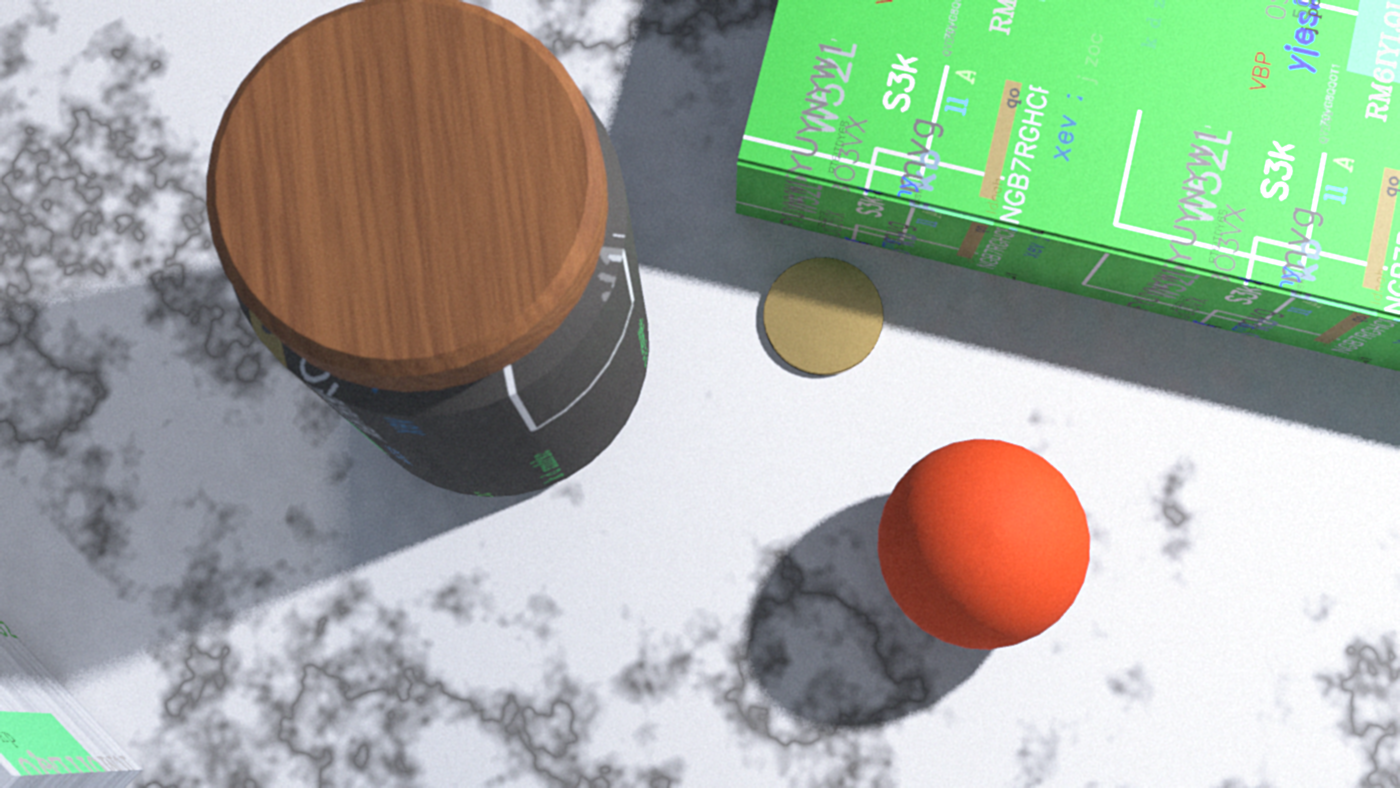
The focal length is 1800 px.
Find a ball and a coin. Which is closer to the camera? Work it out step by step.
Ball: at (984, 544), depth ≈ 32.1 cm
Coin: at (823, 316), depth ≈ 36.8 cm
Compare the depths: 32.1 < 36.8
Answer: ball
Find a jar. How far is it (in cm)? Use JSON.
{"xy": [435, 241], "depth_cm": 25.4}
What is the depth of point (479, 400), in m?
0.269
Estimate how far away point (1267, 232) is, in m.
0.338
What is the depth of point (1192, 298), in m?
0.353
